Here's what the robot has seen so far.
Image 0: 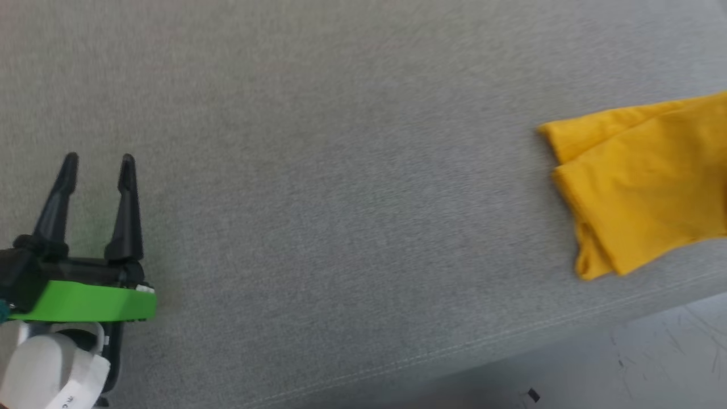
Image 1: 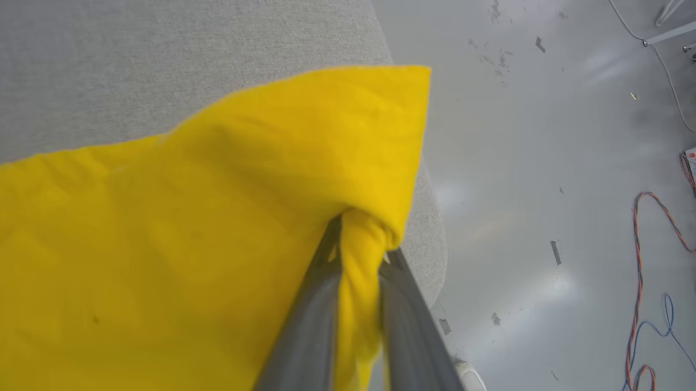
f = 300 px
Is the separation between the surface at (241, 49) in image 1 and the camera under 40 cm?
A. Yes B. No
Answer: A. Yes
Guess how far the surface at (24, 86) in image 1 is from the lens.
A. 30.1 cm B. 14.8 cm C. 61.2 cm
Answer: B. 14.8 cm
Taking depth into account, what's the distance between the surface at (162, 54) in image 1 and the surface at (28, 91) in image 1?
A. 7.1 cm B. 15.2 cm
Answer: A. 7.1 cm
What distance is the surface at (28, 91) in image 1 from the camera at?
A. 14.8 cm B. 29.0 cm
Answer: A. 14.8 cm
